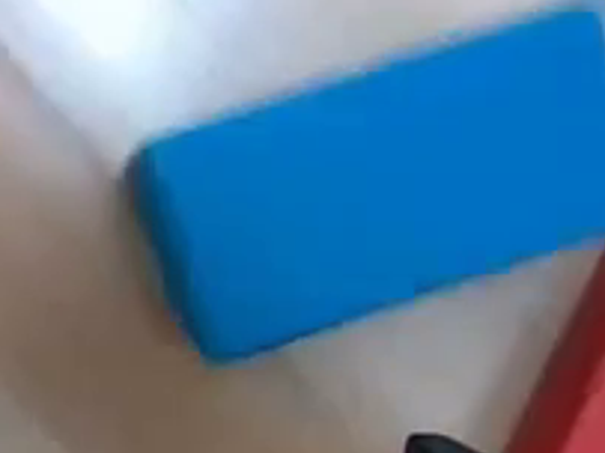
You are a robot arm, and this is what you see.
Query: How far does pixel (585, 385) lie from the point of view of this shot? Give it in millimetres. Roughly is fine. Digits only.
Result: 153
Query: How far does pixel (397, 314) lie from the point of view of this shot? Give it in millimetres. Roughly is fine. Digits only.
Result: 160
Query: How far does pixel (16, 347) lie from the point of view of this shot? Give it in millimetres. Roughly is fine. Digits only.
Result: 144
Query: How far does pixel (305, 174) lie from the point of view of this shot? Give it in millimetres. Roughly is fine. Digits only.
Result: 127
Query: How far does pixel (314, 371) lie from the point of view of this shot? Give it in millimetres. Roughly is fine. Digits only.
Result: 156
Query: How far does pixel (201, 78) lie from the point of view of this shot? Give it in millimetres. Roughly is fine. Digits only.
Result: 152
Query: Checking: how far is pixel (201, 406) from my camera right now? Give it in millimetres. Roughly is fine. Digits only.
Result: 151
